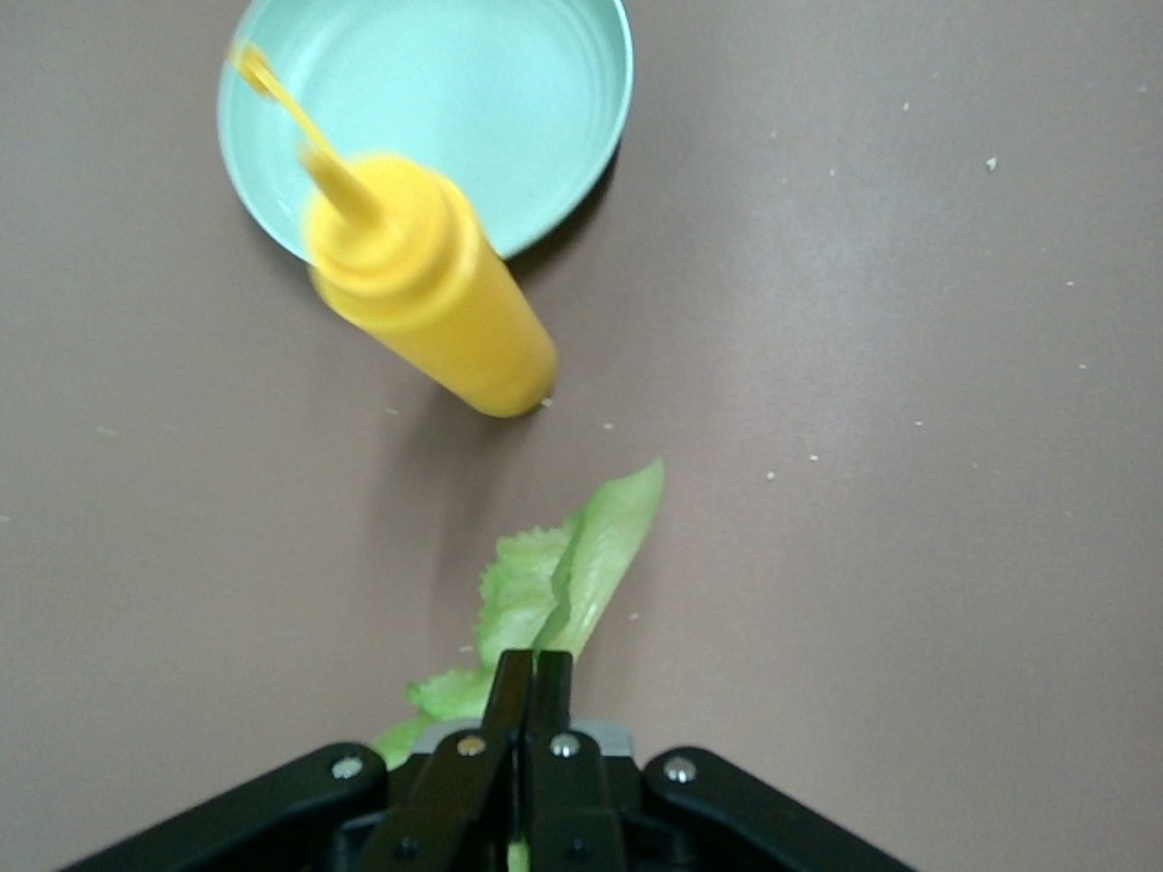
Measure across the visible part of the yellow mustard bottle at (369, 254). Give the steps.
Actual size ≈ 4.5 cm
Endpoints: (332, 308), (428, 169)
Size in pixels = √((428 − 332)² + (308 − 169)²) = 169 px
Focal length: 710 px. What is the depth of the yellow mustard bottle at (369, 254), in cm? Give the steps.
Distance from the camera = focal length × actual size ÷ size in pixels = 710 × 4.5 ÷ 169 = 18.9 cm
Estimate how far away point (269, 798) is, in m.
0.10
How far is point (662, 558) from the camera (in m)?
0.29
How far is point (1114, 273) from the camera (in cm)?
29.5
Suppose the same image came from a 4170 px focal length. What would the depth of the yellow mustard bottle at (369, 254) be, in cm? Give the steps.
Distance from the camera = focal length × actual size ÷ size in pixels = 4170 × 4.5 ÷ 169 = 111.0 cm
